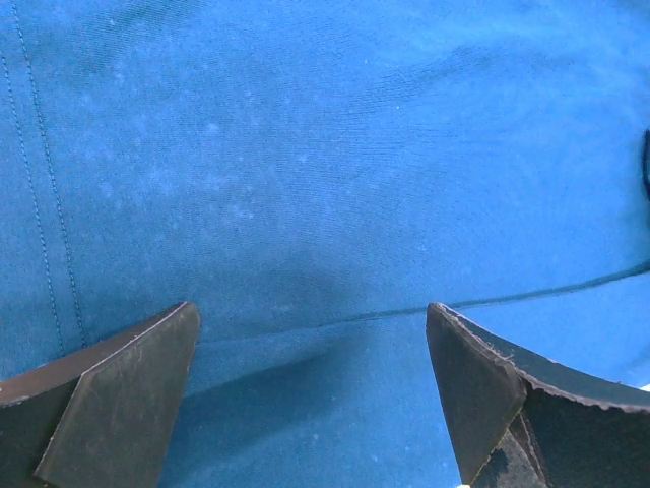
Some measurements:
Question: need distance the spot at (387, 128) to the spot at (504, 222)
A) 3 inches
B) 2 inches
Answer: A

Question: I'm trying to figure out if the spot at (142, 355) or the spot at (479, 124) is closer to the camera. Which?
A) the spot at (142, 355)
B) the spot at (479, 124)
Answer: A

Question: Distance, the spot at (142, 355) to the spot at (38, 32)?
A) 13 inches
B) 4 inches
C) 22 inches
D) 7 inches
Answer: B

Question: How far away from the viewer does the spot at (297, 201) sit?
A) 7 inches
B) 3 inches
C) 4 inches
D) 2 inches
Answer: A

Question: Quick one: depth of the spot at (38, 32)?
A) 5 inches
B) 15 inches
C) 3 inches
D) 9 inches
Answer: A

